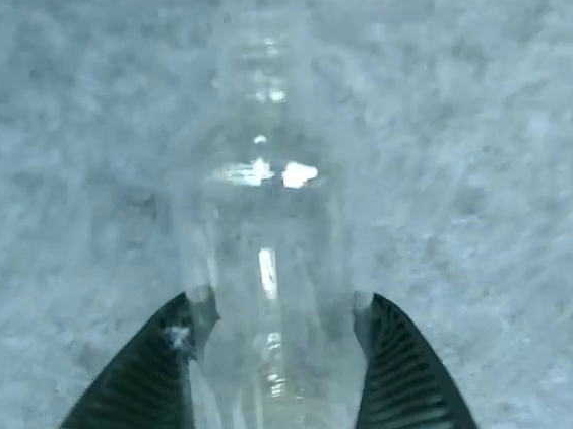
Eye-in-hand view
Input: If you stretched a string from the surface at (x=525, y=87) straight to the surface at (x=178, y=33), how long would it be? Tell me briefly.
Output: About 7.7 cm.
Input: Quick one: depth of the surface at (x=452, y=245)? Tell me briefly.
Output: 11.7 cm, roughly.
Input: How far are the surface at (x=401, y=334) and the surface at (x=87, y=312) from each other? Tell me briefly.
Output: Looks like 8.9 cm.
